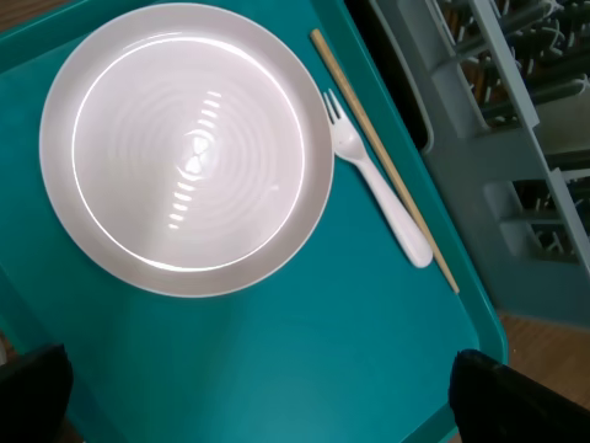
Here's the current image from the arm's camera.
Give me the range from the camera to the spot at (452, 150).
11.6 in

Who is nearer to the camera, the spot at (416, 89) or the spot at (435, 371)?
The spot at (416, 89)

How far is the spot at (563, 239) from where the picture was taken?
11.1 in

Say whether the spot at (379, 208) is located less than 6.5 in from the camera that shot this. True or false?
False

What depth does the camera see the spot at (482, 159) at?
11.0 in

